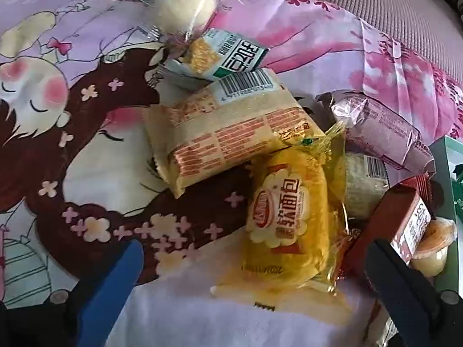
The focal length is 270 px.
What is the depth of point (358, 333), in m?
0.148
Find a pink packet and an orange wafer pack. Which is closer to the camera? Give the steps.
Pink packet: at (378, 129), depth ≈ 17.6 cm
Orange wafer pack: at (226, 132), depth ≈ 15.0 cm
Comparison: 15.0 < 17.6
Closer: orange wafer pack
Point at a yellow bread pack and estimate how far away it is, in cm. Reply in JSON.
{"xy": [287, 217], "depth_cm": 13.3}
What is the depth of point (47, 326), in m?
0.050
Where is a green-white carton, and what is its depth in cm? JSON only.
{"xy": [226, 57], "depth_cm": 18.9}
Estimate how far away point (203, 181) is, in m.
0.170
